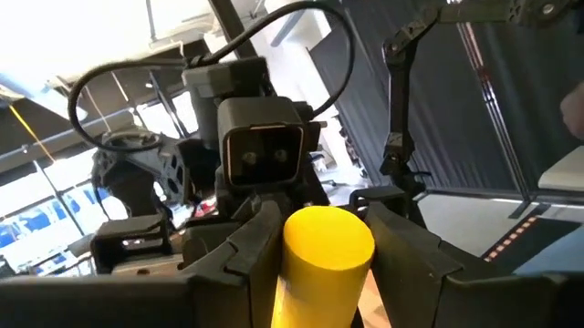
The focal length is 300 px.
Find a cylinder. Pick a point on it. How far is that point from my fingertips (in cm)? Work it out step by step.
Where the fingertips would meet: at (322, 218), depth ≈ 11.0 cm
Cylinder: at (328, 265), depth ≈ 8.4 cm
Ahead = object depth - fingertip depth = 8.4 - 11.0 = -2.6 cm
Right of the fingertips ≈ -0.1 cm
Down from the fingertips ≈ 0.9 cm
Total distance = √(ahead² + right² + down²) = √((-2.6)² + (-0.1)² + 0.9²) = 2.8 cm
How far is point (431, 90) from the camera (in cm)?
209.4
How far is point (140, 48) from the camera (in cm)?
380.5
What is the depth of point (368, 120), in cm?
290.3
